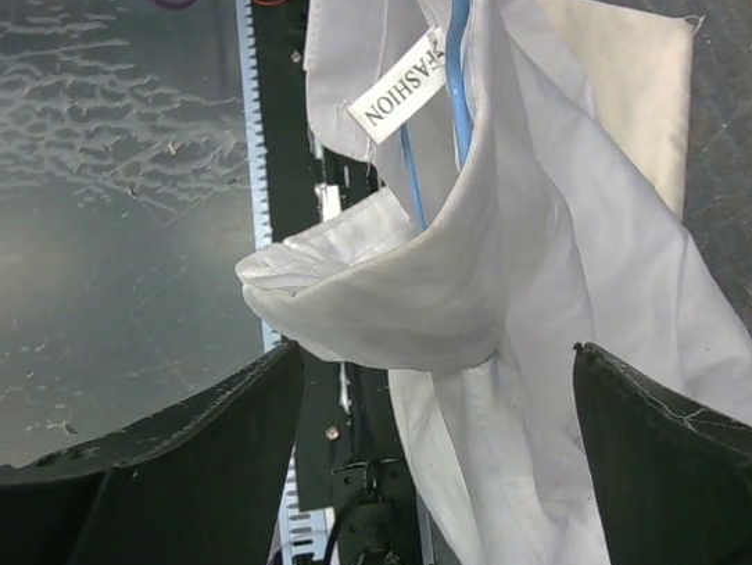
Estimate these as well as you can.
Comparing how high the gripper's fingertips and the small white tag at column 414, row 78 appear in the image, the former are lower.
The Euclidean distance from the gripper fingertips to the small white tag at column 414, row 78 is 0.089 m.
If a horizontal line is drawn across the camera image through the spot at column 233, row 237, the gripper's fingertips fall below it.
